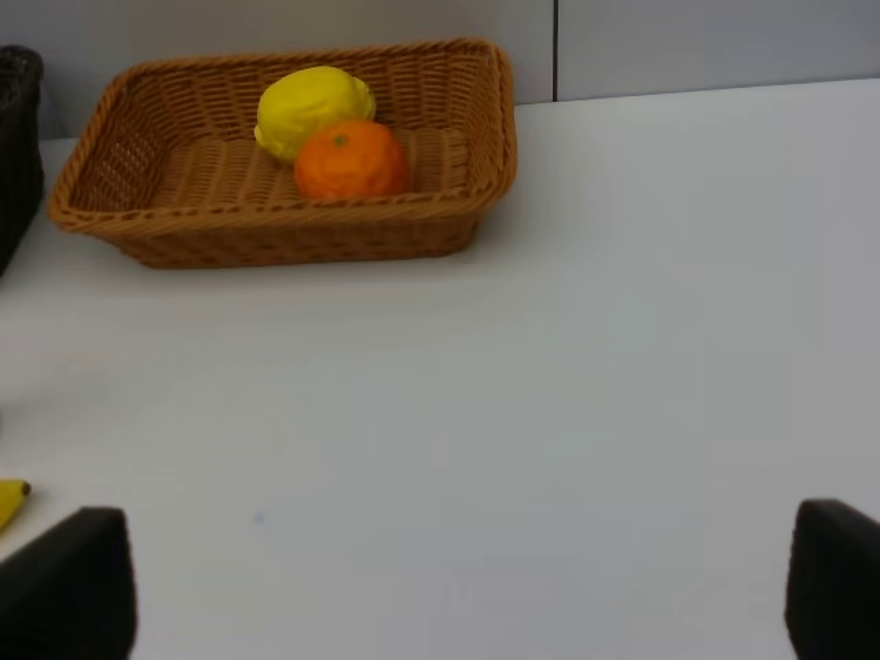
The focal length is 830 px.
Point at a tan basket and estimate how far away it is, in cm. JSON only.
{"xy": [274, 233], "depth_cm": 53.4}
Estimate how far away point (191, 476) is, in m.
0.461
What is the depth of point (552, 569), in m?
0.399
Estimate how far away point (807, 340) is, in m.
0.481
